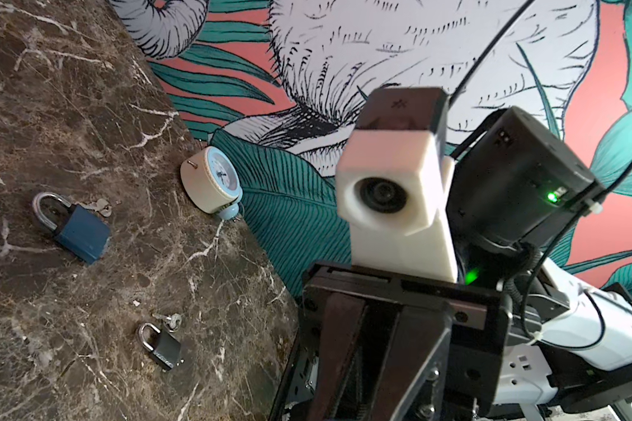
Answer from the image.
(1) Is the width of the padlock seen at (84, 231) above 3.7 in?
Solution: no
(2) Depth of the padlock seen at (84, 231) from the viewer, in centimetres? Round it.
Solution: approximately 36 cm
